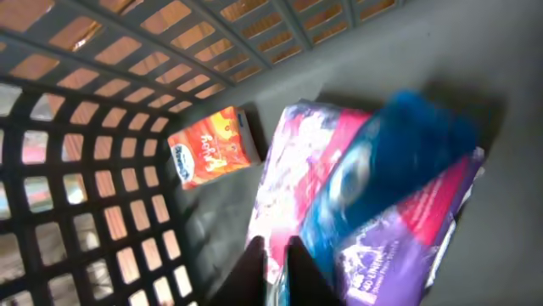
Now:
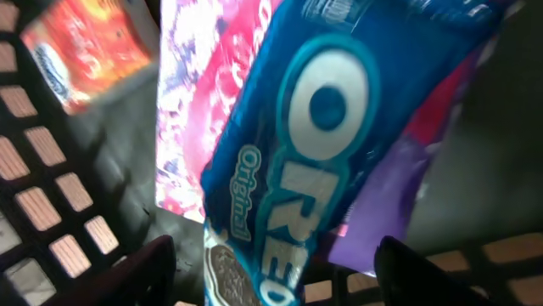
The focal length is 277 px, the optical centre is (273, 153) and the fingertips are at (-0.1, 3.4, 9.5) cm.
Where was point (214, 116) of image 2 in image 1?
[298, 214]
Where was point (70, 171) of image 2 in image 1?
[171, 228]
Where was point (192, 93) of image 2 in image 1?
[282, 196]
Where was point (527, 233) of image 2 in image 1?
out of view
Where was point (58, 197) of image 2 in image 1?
[161, 247]
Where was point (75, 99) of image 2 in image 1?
[192, 180]
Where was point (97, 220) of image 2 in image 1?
[181, 269]
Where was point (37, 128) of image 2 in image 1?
[158, 196]
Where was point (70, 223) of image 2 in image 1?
[166, 267]
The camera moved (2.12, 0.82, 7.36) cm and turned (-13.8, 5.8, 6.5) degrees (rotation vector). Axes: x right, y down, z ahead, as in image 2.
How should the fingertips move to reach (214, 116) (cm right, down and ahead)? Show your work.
Match in image 1: (298, 214)
Lens distortion: small
Without the rotation = (298, 214) rotated by (13.8, -5.8, -6.5) degrees = (272, 145)
Shift in x = 272 − 214 = 58 px
Pixels from centre = 272 − 273 = -1 px
Depth = (focal length × move right − pixels from centre × move ahead) ÷ shift = (277 × 2.12 − (-1) × 7.36) ÷ 58 = (587.24 − (-7.36)) ÷ 58 = 594.6 ÷ 58 = 10.3 cm
Right of the camera = (x − centre x) × depth ÷ focal length = (214 − 273) × 10.3 ÷ 277 = -2.2 cm
Down from the camera = (y − centre y) × depth ÷ focal length = (116 − 153) × 10.3 ÷ 277 = -1.4 cm
Offset = (right, down, depth) − fingertips = (-2.2, -1.4, 10.3) − (-0.1, 3.4, 9.5) = (-2.1, -4.8, 0.8) cm
Between the fingers? no
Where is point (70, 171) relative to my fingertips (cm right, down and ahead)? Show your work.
Match in image 1: (171, 228)
Lens distortion: small
Without the rotation = (171, 228) rotated by (13.8, -5.8, -6.5) degrees = (148, 174)
Shift in x = 148 − 70 = 78 px
Pixels from centre = 148 − 273 = -125 px
Depth = (focal length × move right − pixels from centre × move ahead) ÷ shift = (277 × 2.12 − (-125) × 7.36) ÷ 78 = (587.24 − (-920)) ÷ 78 = 1507.24 ÷ 78 = 19.3 cm
Right of the camera ≈ -14.3 cm
Down from the camera ≈ 1.2 cm
Offset = (right, down, depth) − fingertips = (-14.3, 1.2, 19.3) − (-0.1, 3.4, 9.5) = (-14.2, -2.2, 9.8) cm
Between the fingers? no
